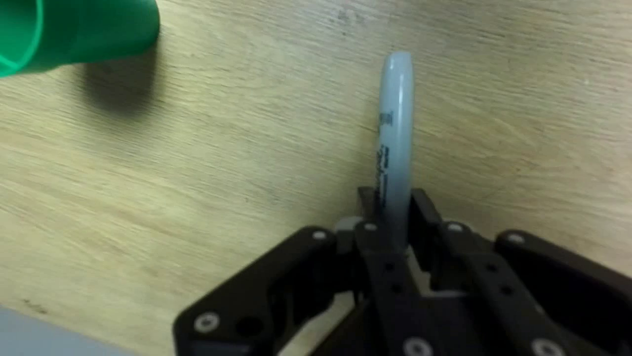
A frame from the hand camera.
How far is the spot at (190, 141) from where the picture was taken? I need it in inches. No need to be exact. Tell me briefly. 11 inches or so.
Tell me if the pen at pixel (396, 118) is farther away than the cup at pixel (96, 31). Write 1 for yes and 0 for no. 0
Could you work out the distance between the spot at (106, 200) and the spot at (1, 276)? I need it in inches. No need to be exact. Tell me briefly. About 6 inches apart.
